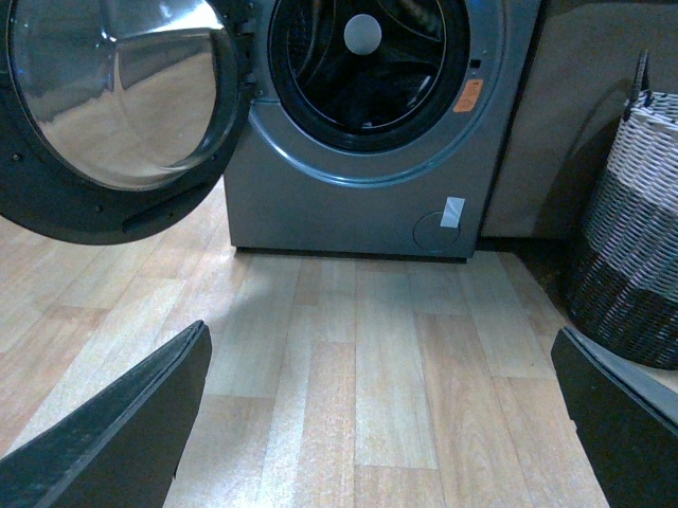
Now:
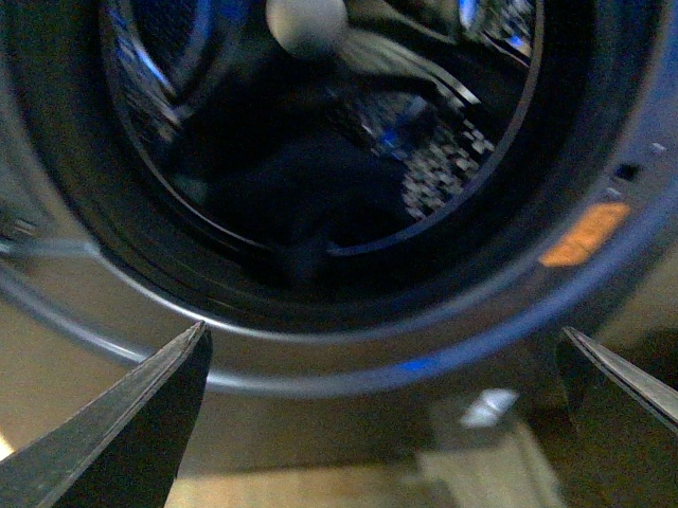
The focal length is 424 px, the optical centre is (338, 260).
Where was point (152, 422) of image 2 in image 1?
on the gripper
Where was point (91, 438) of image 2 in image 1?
on the gripper
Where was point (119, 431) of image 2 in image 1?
on the gripper
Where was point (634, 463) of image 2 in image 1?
on the gripper
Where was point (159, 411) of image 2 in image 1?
on the gripper
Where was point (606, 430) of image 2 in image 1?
on the gripper
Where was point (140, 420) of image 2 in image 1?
on the gripper
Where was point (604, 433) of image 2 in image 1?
on the gripper
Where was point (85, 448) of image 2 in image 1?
on the gripper
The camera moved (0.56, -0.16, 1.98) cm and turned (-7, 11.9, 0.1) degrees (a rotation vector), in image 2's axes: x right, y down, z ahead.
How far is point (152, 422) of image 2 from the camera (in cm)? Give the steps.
In image 1: it moves with the camera, so can't triangulate
Depth ≈ 7.4 cm
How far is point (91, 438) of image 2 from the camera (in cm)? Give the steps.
In image 1: it moves with the camera, so can't triangulate
Depth ≈ 6.4 cm
